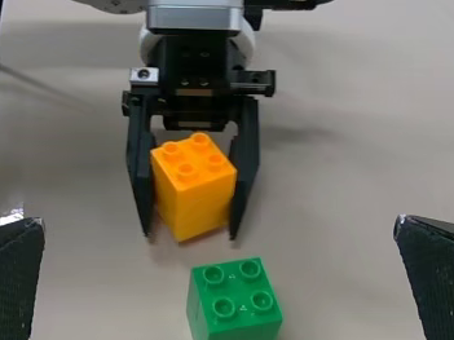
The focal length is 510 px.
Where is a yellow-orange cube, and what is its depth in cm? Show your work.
Position in the image: (194, 175)
Opposite edges: (180, 142), (210, 230)
Apparent span = sqrt((210 - 180)^2 + (230 - 142)^2) = 93 px
True span ≈ 4.8 cm
Distance from the camera = focal length * true span / apparent span = 510 * 4.8 / 93 = 26.3 cm
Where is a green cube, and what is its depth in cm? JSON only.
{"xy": [234, 313], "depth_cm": 19.6}
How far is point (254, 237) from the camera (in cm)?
26.7
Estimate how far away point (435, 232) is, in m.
0.086
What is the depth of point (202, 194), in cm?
24.6
